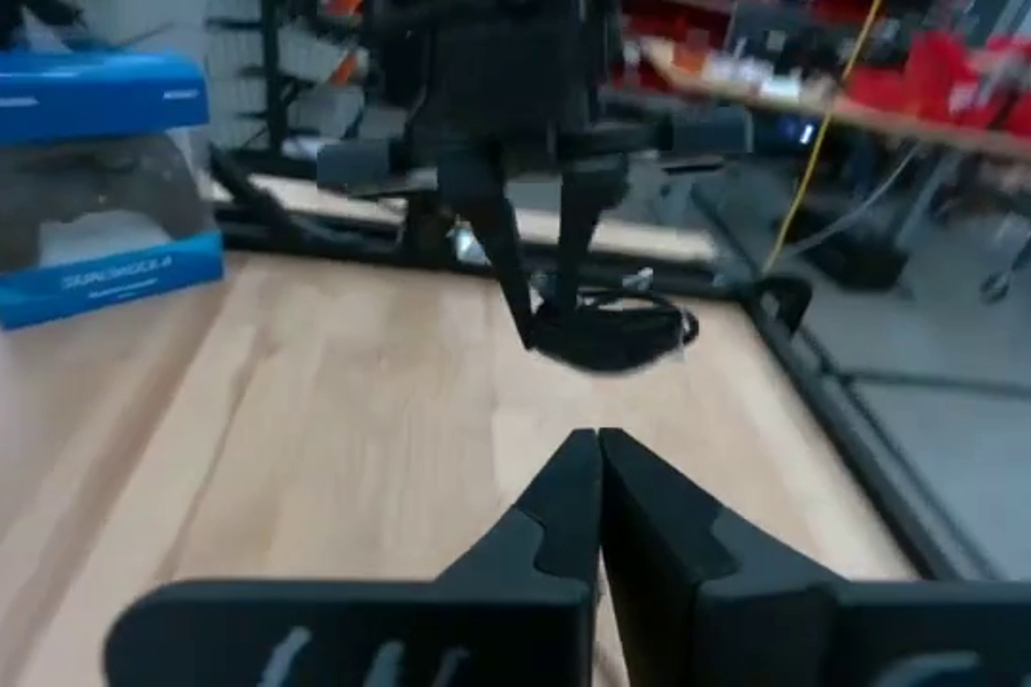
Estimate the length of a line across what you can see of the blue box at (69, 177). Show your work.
Real size: about 18.9 cm
Edges: (57, 54), (83, 312)
Size in pixels = sqrt((83 - 57)^2 + (312 - 54)^2) = 259 px
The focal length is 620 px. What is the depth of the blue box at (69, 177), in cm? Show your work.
Depth = focal length * real size / size in pixels = 620 * 18.9 / 259 = 45.2 cm
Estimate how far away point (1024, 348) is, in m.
2.636
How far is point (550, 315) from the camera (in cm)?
26.7
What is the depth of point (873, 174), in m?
3.658
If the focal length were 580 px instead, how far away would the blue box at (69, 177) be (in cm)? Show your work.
Depth = focal length * real size / size in pixels = 580 * 18.9 / 259 = 42.3 cm
